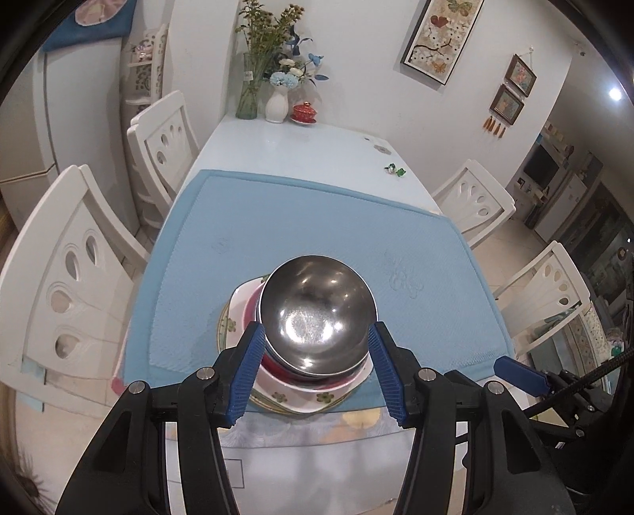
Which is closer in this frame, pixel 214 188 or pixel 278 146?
pixel 214 188

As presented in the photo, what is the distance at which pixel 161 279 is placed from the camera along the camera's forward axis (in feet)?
1.029

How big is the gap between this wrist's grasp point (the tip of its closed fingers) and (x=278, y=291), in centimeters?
9.5

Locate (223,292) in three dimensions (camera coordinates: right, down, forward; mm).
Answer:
(-132, 41, 334)

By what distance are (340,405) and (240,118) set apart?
995 millimetres

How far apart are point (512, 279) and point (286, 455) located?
1.222 m

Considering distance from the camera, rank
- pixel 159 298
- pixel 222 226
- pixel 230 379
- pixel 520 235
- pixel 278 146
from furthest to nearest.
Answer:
pixel 520 235, pixel 278 146, pixel 222 226, pixel 159 298, pixel 230 379

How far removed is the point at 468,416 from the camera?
58 mm

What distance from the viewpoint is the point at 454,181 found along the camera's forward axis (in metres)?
0.965

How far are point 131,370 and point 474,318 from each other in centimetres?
61.5

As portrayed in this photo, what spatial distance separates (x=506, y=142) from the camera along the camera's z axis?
1073 millimetres

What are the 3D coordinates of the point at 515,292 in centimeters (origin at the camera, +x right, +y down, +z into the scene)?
(219.5, 31.2, 197.2)

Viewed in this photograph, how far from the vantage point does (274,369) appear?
20.3 cm

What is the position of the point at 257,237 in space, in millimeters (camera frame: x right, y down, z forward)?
(-100, -47, 420)

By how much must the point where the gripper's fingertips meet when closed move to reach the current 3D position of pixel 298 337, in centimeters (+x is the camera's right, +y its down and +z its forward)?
(-1.5, 3.5, 9.5)

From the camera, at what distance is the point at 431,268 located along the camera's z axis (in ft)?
1.636

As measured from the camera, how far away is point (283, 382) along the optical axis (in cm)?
19.4

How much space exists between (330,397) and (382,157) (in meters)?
0.911

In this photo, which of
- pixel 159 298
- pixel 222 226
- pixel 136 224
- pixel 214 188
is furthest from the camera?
pixel 136 224

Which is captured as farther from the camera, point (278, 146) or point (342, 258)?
point (278, 146)

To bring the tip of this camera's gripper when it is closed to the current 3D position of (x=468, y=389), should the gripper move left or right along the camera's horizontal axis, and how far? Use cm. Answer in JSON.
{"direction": "right", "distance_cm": 5.4}

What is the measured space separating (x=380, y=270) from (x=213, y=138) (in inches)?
25.44

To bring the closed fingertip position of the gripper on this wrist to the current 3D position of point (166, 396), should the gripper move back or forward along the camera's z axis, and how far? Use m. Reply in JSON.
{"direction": "back", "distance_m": 0.068}

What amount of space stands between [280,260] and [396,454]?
35.5 cm

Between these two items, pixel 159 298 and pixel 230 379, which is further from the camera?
pixel 159 298

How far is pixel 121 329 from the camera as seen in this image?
1.042 ft

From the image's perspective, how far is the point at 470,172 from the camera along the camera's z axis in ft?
2.901
